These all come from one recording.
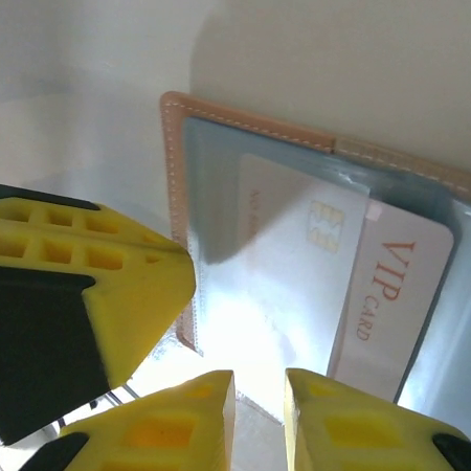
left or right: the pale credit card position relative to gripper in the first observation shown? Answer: right
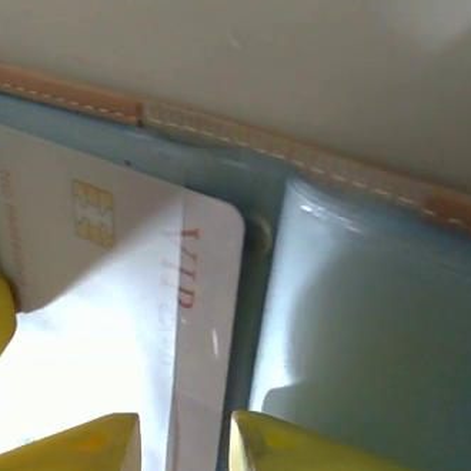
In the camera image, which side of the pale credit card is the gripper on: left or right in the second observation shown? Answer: right
